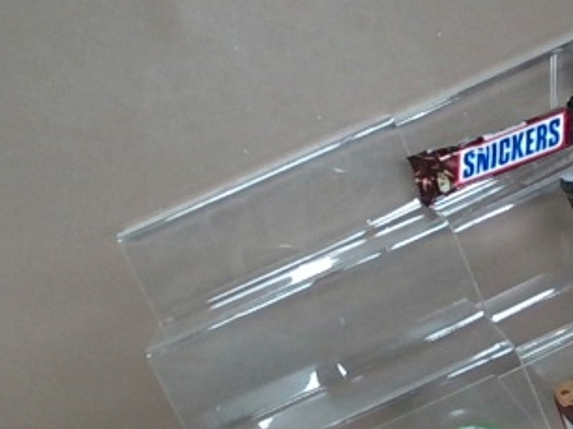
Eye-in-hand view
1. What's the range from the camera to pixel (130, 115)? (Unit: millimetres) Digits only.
579
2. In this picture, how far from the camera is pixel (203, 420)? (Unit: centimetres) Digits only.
58.8
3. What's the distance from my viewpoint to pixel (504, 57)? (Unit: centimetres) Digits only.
56.1
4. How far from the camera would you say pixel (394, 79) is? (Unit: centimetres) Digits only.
56.8
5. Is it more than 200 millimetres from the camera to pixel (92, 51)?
yep
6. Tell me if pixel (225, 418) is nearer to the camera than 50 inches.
yep
